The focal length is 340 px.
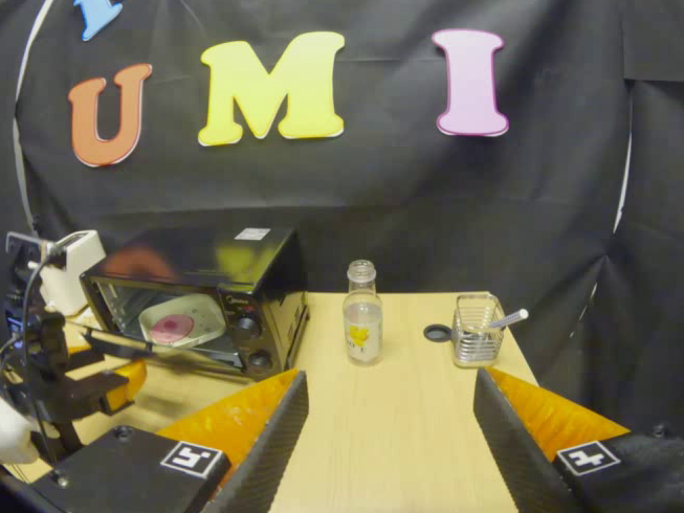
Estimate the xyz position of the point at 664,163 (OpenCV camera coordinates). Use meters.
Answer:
(0.714, -0.237, 0.457)

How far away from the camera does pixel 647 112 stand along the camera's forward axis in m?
0.467

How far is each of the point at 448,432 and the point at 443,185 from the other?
1.879ft

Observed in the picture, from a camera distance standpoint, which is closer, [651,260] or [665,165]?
[665,165]

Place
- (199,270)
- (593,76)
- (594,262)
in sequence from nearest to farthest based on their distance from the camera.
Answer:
(199,270) → (593,76) → (594,262)

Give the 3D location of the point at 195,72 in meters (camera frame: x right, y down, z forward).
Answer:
(-0.376, -0.495, 0.642)

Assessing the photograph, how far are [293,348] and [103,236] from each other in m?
0.771

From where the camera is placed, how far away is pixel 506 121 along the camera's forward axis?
2.075ft

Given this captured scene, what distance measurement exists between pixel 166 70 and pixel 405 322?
2.863 feet

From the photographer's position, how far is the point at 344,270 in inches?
32.19

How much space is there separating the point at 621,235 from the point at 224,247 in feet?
2.996

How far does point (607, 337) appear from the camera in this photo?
0.682 m

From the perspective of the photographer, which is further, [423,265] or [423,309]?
[423,265]

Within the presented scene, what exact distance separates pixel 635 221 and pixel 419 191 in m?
0.564

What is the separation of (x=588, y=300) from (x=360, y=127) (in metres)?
0.840

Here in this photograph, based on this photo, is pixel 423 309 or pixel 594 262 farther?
pixel 594 262

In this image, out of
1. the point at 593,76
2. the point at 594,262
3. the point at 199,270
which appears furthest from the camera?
the point at 594,262

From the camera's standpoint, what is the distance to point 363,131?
68.5 cm

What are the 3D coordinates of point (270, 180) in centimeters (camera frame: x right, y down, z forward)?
(-16.8, -19.6, 74.5)

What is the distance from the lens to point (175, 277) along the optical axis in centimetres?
42.2

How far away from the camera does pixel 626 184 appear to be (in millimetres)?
605

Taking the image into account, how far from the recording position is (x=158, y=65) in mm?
625

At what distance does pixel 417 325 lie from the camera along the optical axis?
0.593 m
